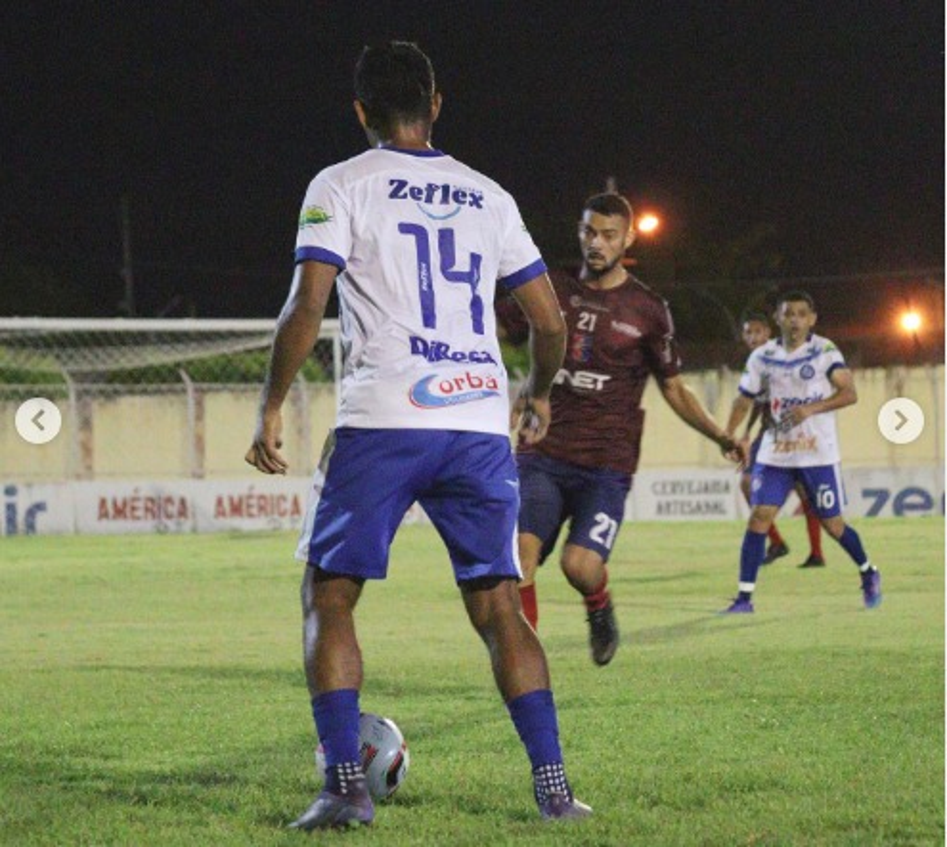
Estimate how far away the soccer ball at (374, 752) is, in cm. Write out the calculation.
Edge pixels: (319, 744), (402, 783)
Actual size ≈ 27.6 cm
Size in pixels = √((402 − 319)² + (783 − 744)²) = 92 px
Focal length ≈ 3810 px
Depth = focal length × actual size / size in pixels = 3810 × 27.6 / 92 = 1143.0 cm
